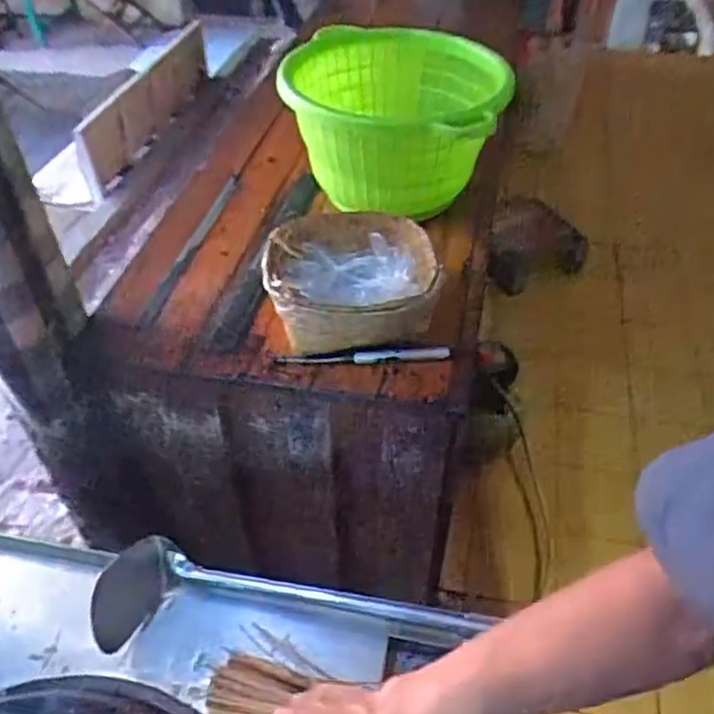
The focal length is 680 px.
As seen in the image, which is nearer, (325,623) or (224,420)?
(325,623)

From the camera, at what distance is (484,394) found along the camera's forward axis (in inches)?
66.11

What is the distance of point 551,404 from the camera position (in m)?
1.734

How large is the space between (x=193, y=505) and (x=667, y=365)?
1.326m

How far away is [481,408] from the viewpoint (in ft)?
5.518

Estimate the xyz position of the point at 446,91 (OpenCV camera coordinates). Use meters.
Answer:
(0.151, -0.448, 1.143)

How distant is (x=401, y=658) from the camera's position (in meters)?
0.778

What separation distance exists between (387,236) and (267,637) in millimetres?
547

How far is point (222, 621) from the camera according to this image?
0.790 metres

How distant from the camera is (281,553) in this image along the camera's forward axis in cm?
119.0

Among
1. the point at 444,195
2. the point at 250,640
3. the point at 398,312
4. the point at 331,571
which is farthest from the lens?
the point at 331,571

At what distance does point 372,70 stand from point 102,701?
1008 mm

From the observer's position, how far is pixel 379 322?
851 millimetres

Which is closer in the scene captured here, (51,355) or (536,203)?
(51,355)

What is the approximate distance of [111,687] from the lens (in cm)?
73.4

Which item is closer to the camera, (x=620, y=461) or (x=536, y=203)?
(x=620, y=461)

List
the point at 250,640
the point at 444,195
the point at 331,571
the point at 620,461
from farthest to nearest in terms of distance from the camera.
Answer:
the point at 620,461 → the point at 331,571 → the point at 444,195 → the point at 250,640

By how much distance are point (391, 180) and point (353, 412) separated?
0.383 m

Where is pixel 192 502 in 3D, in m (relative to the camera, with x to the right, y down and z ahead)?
(-0.273, 0.241, 1.126)

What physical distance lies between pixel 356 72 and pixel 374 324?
0.549 m

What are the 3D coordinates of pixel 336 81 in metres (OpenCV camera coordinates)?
(-0.036, -0.488, 1.199)

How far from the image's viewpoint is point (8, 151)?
77.2cm

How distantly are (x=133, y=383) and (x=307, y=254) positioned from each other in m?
0.326
